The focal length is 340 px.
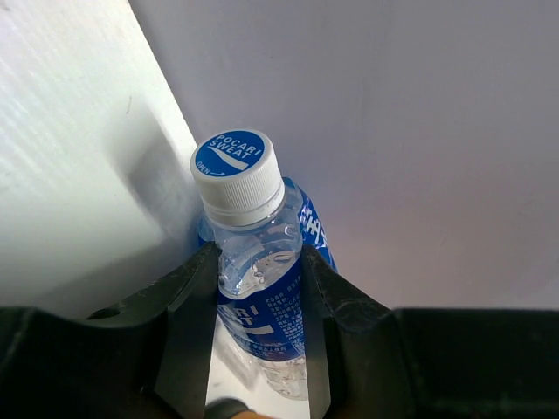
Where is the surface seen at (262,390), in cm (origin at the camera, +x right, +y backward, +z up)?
(-0.8, -26.5, -13.8)

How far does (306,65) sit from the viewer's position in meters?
0.12

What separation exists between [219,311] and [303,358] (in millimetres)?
49

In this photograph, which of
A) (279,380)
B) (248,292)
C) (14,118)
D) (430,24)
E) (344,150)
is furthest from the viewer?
(279,380)

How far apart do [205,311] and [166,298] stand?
2.8 centimetres

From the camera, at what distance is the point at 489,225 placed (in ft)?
0.64

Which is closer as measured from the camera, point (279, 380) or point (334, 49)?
point (334, 49)

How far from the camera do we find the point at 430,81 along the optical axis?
0.12m

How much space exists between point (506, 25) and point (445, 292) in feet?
0.71

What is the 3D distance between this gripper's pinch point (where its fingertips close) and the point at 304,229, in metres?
0.02

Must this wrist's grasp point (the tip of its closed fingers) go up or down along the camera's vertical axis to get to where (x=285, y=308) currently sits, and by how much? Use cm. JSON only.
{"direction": "down", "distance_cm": 2.2}

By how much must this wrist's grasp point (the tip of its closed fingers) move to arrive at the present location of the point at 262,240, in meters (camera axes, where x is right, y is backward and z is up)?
(0.001, 0.020, 0.006)

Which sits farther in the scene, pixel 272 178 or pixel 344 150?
pixel 344 150

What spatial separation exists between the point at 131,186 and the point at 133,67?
0.04 m

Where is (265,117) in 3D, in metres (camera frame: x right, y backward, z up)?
(-0.003, -0.145, 0.040)

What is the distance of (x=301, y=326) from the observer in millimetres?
150

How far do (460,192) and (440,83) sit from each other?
0.230ft

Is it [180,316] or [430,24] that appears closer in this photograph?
[180,316]

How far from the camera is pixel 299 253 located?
13.6cm

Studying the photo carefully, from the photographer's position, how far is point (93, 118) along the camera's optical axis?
9.9cm

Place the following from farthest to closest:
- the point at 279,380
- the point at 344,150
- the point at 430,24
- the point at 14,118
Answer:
the point at 279,380 → the point at 344,150 → the point at 430,24 → the point at 14,118

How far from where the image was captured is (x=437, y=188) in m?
0.17

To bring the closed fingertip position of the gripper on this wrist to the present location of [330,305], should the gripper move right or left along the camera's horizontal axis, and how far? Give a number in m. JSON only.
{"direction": "right", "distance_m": 0.019}

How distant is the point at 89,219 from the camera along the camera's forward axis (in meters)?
0.10

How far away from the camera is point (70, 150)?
0.304 feet

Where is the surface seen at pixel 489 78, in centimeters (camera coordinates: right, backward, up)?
(7.8, -12.1, 4.8)

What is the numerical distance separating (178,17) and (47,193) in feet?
0.23
